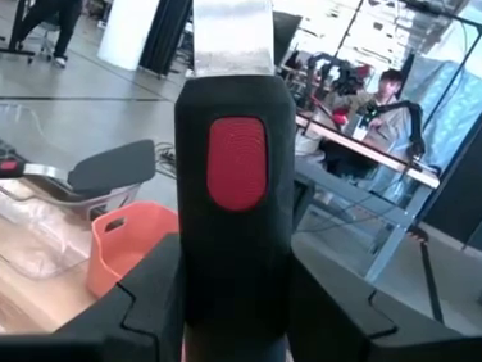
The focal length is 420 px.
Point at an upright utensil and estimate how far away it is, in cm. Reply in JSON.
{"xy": [224, 141], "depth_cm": 8.5}
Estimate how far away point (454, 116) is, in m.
3.955
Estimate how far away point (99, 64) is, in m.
6.159
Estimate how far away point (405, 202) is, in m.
3.021
